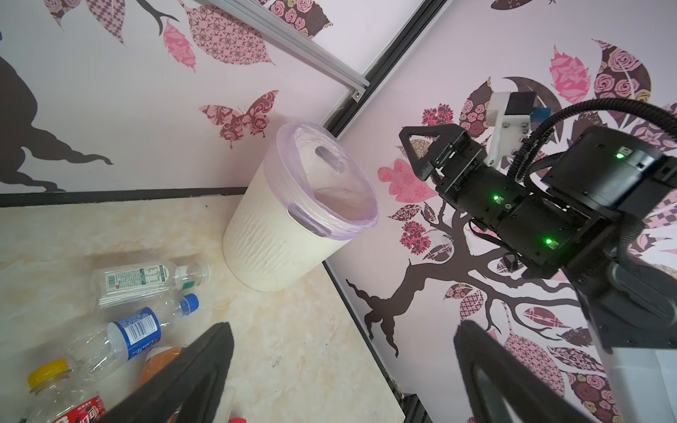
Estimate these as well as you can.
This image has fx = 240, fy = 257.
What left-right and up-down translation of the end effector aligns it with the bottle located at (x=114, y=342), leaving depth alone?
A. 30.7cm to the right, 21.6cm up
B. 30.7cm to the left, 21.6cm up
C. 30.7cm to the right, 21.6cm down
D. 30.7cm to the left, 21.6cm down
D
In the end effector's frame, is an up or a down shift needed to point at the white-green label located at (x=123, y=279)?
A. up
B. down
B
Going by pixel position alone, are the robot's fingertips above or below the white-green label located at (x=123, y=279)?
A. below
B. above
A
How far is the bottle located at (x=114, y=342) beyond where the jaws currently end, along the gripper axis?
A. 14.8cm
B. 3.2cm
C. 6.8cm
A
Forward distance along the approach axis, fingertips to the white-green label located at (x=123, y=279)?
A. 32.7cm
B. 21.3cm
B
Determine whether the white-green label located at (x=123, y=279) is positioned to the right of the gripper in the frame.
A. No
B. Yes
A
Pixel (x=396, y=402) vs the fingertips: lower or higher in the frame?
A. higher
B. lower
B
